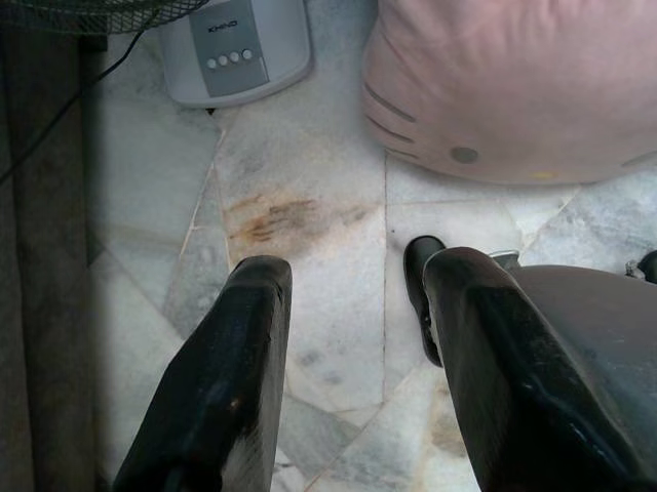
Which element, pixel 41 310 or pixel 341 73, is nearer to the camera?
pixel 41 310

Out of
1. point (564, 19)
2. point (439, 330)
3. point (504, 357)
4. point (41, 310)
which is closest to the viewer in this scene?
point (504, 357)

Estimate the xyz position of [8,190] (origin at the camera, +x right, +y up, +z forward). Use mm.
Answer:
(-344, 58, 443)

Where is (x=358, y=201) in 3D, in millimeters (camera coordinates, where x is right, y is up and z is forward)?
(40, 65, 627)

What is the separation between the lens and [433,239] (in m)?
0.62

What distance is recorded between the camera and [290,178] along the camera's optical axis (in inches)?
25.22

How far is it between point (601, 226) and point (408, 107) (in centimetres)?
37.1

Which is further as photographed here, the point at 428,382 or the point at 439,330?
the point at 428,382

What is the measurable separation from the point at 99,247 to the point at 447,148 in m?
0.57

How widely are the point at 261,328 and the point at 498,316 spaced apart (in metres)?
0.04

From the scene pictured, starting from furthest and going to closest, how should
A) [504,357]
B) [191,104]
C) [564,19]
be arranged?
[191,104]
[564,19]
[504,357]

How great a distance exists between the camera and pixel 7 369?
439 millimetres

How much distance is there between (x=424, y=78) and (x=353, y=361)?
0.40 m

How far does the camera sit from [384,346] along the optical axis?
0.60 meters

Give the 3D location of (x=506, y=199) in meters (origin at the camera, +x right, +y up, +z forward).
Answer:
(0.248, 0.065, 0.593)

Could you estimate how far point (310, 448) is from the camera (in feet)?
2.07

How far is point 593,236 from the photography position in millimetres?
597

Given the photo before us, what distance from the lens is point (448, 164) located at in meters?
0.53

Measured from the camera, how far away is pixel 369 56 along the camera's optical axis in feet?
1.36

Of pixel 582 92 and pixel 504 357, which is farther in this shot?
pixel 582 92

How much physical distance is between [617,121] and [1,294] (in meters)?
0.62

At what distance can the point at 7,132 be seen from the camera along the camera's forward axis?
455mm

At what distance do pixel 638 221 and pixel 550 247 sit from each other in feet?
0.40
